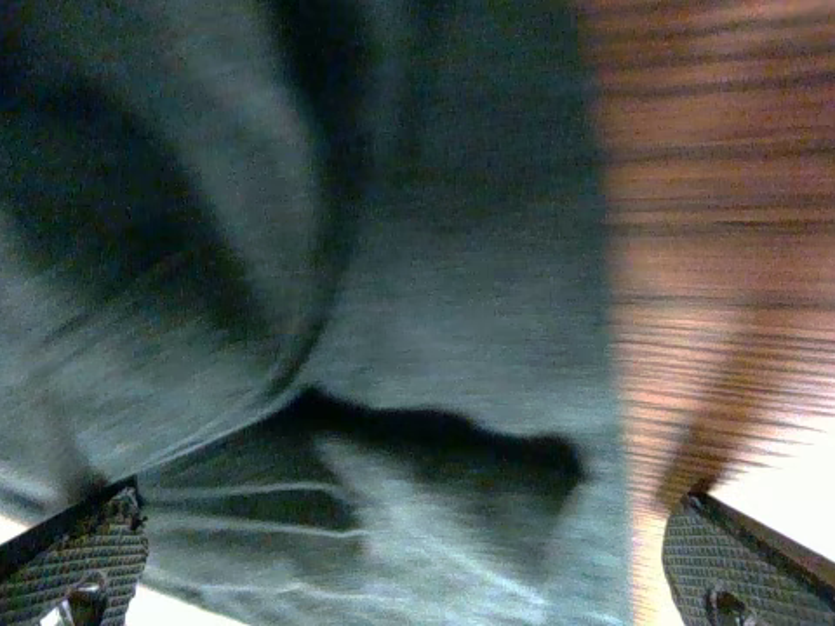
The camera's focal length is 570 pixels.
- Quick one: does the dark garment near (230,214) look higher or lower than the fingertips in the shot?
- higher
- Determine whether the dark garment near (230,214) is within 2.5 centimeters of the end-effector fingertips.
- no
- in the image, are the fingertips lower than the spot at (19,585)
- no
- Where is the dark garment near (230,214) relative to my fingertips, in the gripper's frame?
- 2.8 centimeters to the left / 4.8 centimeters up / 1.5 centimeters forward
